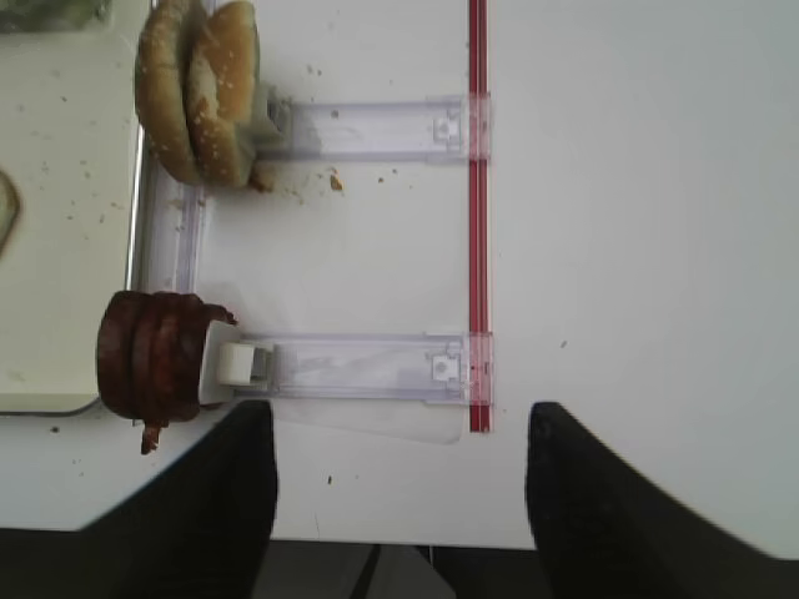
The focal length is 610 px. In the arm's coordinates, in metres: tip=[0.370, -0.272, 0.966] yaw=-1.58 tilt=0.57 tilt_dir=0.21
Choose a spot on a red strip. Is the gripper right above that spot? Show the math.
Red strip: at (478, 49)
Going straight down, the gripper lands at: (452, 411)
Offset right in the picture ≈ 0.018 m
Offset up in the picture ≈ 0.206 m
Picture right, in the arm's axes = (cos(yaw), sin(yaw)) = (cos(-1.58), sin(-1.58)) = (-0.009, -1.000)
Picture up, in the arm's axes = (-sin(yaw), cos(yaw)) = (1.000, -0.009)
Move = offset right * picture right + offset up * picture up = 0.018 * (-0.009, -1.000) + 0.206 * (1.000, -0.009) = (0.206, -0.020) m
Target = tip + move = (0.370, -0.272) + (0.206, -0.020) = (0.576, -0.292) m
Length of the move = sqrt(0.206^2 + (-0.020)^2) = 0.207 m
Lined up (within 0.02 m)? 0.207 >= 0.02, so no
